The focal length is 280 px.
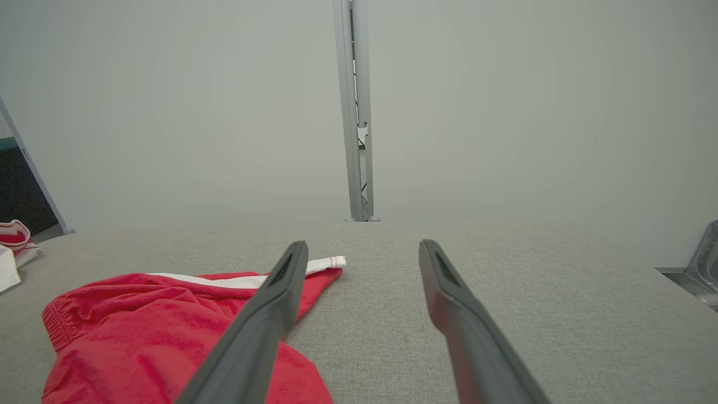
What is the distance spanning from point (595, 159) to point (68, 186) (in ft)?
4.997

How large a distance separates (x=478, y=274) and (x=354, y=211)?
20.04 inches

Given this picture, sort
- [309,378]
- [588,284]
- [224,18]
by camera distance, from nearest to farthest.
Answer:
[309,378] < [588,284] < [224,18]

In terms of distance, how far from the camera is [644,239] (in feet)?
2.484

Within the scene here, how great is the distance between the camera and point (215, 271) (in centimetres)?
35.4

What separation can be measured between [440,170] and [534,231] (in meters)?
0.342

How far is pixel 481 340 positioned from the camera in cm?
6.6

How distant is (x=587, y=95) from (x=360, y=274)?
71.2cm

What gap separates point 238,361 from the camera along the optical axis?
2.37 inches

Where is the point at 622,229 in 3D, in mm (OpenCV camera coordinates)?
(743, 16, 752)

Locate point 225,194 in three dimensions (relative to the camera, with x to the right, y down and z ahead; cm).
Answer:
(-39.2, -8.5, 80.6)

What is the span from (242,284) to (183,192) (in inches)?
26.07

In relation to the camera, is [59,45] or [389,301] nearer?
[389,301]

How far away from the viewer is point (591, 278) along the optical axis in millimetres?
318

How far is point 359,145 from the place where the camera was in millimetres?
738

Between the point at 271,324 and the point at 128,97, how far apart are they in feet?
3.087

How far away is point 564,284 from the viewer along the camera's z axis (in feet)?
1.014

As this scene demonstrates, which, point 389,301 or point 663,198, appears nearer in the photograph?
point 389,301

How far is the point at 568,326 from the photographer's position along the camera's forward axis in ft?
0.832

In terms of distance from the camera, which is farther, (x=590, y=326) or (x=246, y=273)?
(x=246, y=273)

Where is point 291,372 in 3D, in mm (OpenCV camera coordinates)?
(-49, 107, 197)

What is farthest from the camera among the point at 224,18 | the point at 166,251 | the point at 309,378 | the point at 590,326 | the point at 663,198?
the point at 663,198

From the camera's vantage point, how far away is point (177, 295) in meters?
0.275
